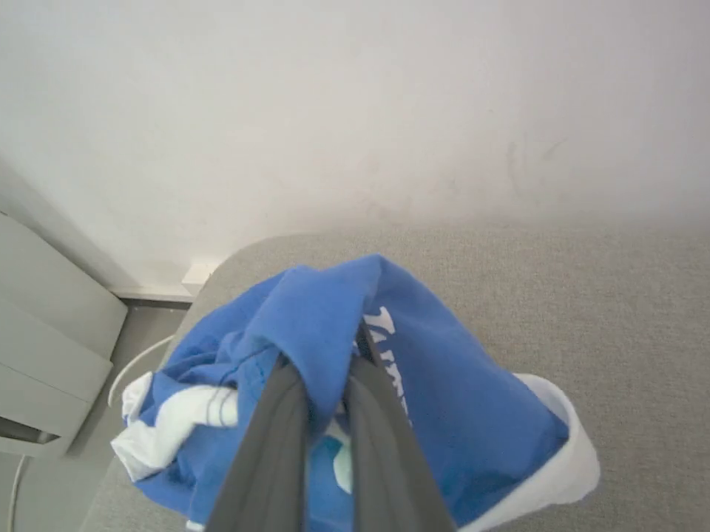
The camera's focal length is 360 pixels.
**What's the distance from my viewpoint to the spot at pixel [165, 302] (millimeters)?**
approximately 900 millimeters

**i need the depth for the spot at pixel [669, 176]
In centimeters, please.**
approximately 35.5 centimeters

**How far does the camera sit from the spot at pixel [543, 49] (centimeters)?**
approximately 30.2 centimeters

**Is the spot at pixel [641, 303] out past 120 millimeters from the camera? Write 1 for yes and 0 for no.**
1

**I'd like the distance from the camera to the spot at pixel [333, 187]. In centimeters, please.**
approximately 47.3 centimeters

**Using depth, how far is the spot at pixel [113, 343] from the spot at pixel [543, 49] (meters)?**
approximately 0.950 meters

